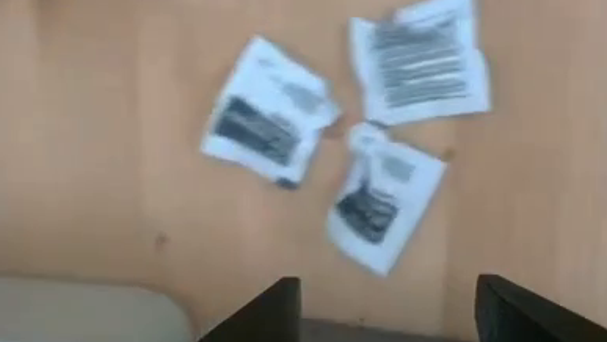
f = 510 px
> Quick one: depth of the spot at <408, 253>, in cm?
22.3 centimeters
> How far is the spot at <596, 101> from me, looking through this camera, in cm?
20.3 centimeters
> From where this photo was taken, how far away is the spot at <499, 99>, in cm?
21.0 centimeters
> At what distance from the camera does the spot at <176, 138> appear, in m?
0.237 meters
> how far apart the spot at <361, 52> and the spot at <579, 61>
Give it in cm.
9.0 centimeters
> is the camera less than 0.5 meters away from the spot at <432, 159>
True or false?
True
